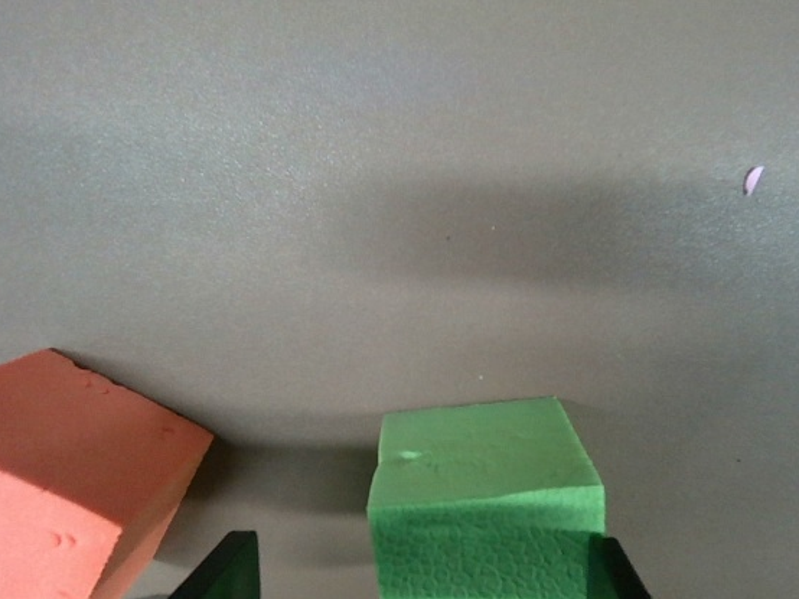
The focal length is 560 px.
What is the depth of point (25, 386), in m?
0.164
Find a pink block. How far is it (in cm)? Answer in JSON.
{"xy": [97, 462], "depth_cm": 15.3}
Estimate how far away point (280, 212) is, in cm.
17.6
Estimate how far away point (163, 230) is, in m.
0.176
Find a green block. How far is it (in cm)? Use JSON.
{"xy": [488, 498], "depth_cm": 14.0}
